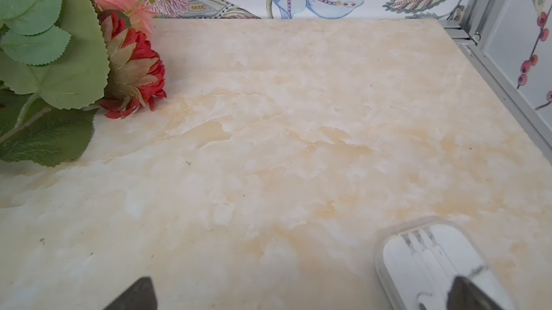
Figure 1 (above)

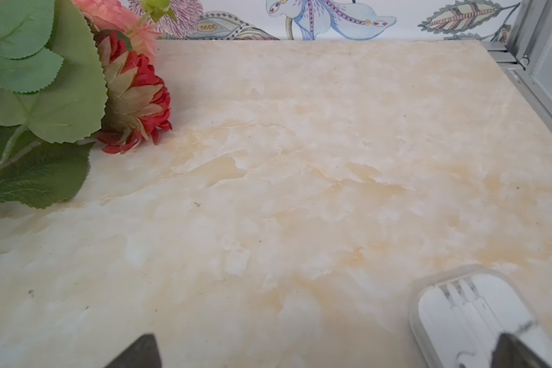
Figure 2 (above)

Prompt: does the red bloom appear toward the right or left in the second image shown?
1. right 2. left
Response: 2

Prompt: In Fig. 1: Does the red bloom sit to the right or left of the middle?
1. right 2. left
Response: 2

